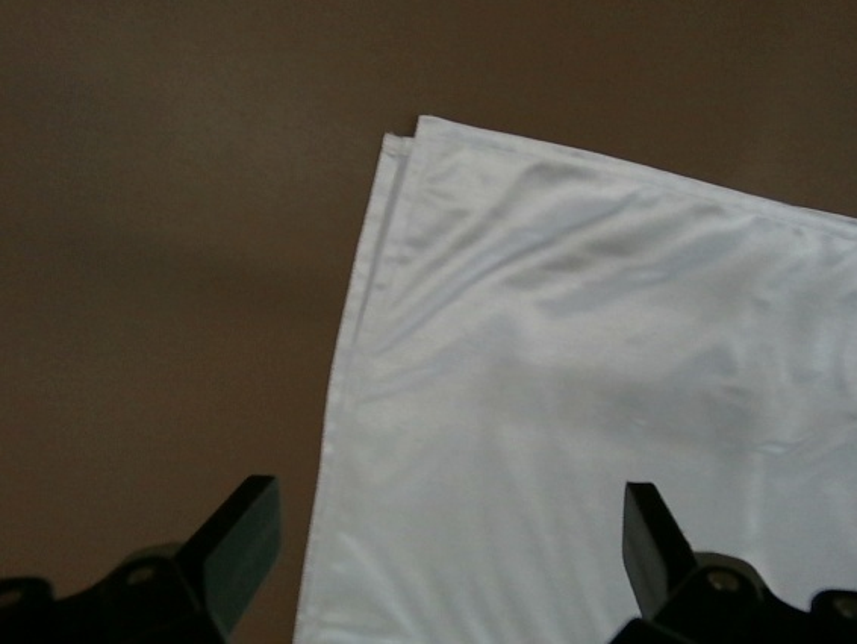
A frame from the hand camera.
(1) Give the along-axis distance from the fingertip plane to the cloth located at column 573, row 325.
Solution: 204 millimetres
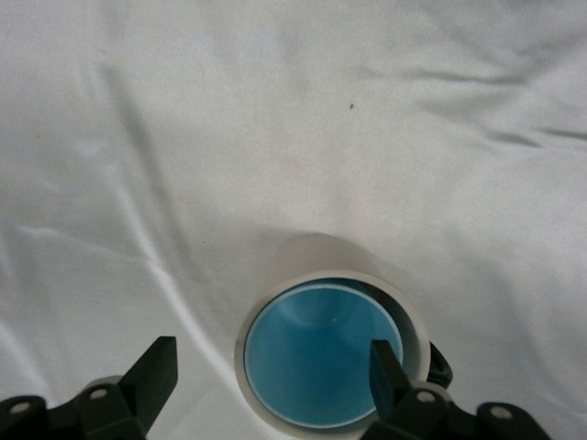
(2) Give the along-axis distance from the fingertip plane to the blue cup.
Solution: 74 millimetres
